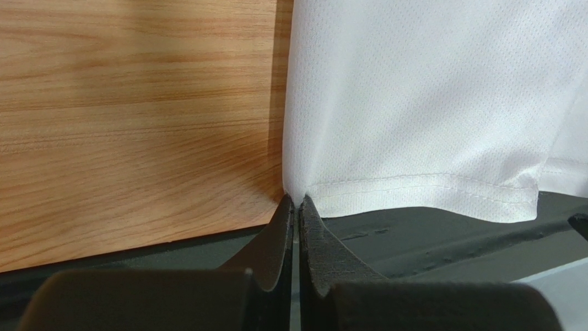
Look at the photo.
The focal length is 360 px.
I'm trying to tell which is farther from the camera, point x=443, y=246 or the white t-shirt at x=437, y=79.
Point x=443, y=246.
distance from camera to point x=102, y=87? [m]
Roughly 0.100 m.
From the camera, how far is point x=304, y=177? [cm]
Roughly 14.4 cm.
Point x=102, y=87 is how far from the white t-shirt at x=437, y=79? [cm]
Roughly 11.6 cm.
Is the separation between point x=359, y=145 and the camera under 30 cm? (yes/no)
Yes.
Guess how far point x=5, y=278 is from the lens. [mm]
Roughly 128 mm.
